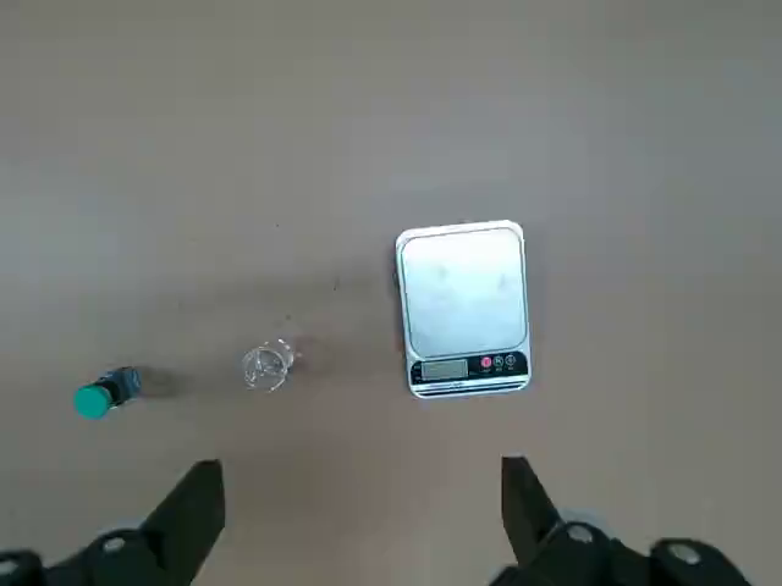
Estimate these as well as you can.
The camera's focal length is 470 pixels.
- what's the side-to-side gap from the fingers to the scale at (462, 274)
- 3.4 in right, approximately.
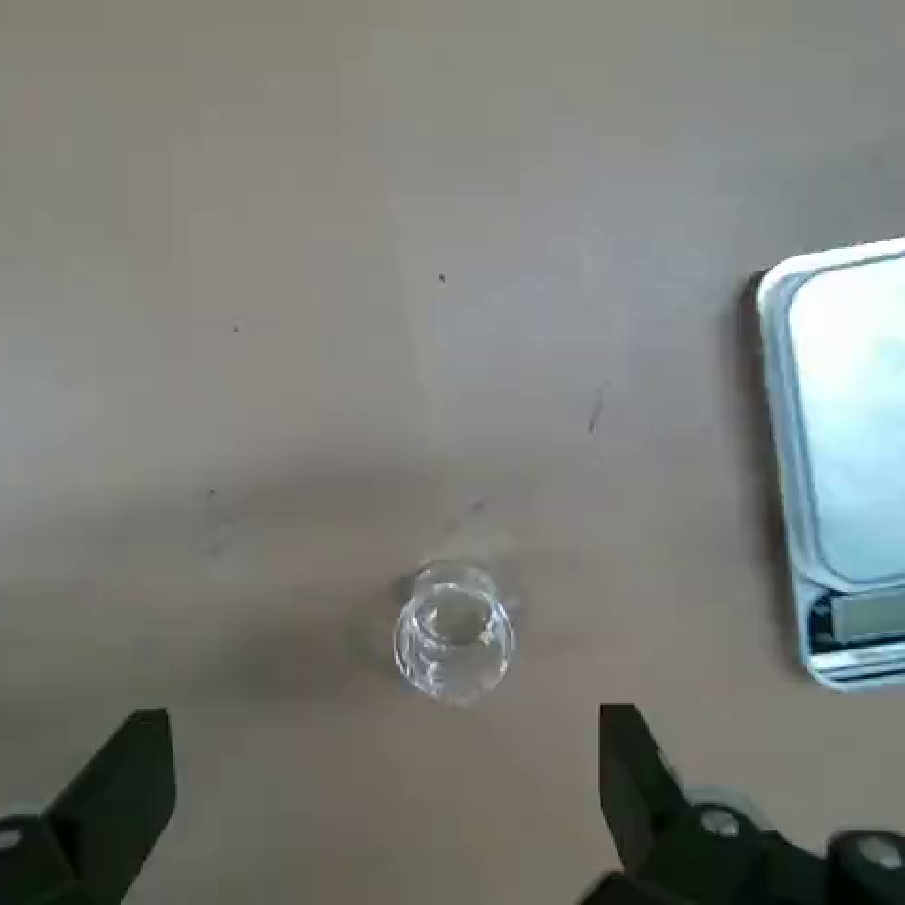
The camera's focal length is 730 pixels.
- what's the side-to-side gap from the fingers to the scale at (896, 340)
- 8.2 in right, approximately.
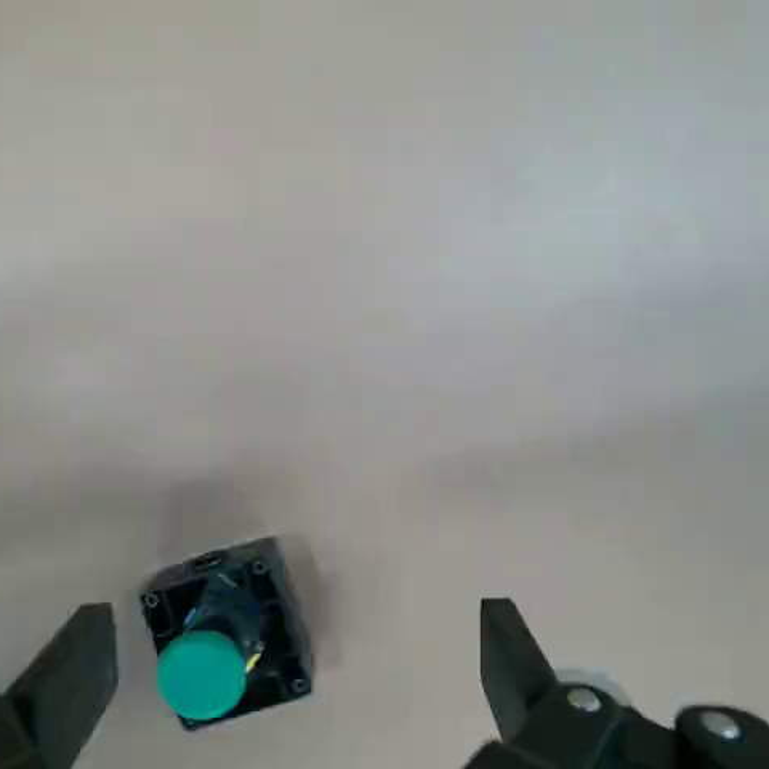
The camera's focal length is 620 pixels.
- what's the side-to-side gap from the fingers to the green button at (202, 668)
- 2.0 in left, approximately.
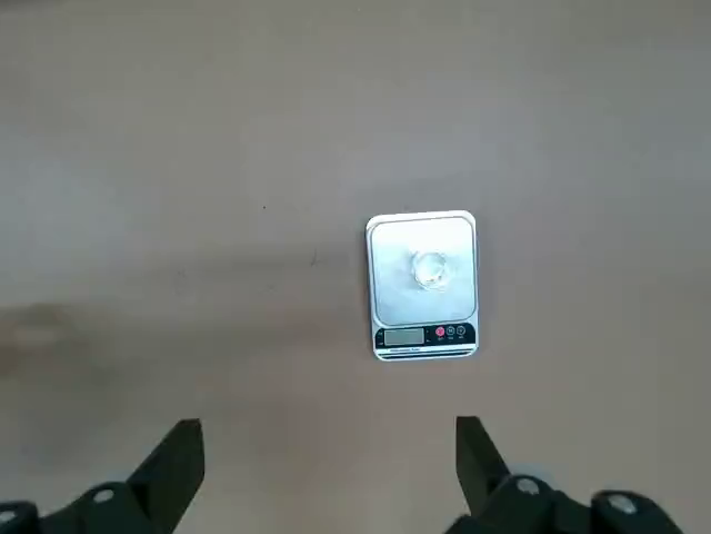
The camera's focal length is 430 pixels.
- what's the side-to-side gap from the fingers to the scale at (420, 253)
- 3.6 in right, approximately.
